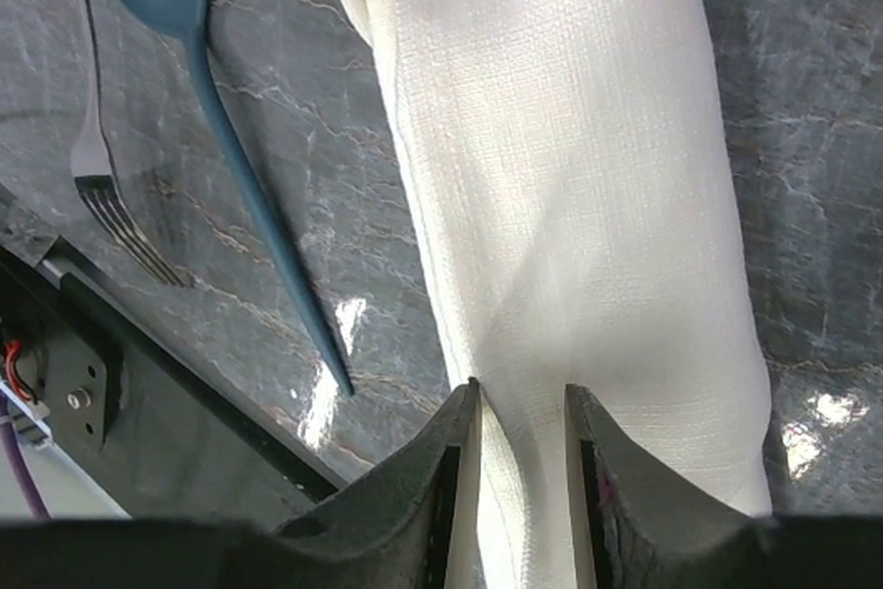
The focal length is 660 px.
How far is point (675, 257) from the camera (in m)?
0.143
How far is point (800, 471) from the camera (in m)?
0.165
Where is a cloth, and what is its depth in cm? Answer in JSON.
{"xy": [568, 157], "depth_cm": 14.3}
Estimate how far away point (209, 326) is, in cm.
26.9
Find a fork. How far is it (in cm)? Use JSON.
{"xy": [94, 157], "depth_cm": 23.2}
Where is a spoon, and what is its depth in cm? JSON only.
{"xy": [251, 192], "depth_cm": 22.0}
